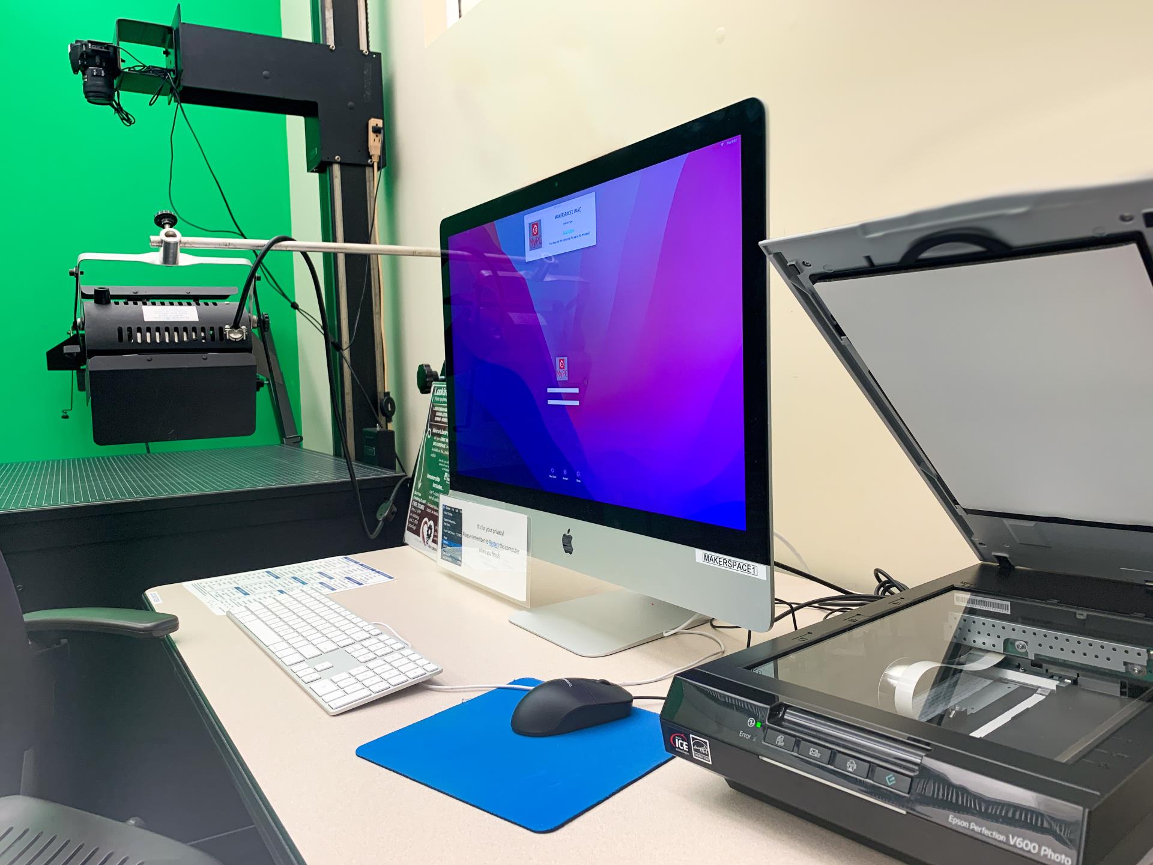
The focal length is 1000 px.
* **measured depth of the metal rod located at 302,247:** 143cm.
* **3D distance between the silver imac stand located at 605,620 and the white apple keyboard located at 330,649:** 29cm.
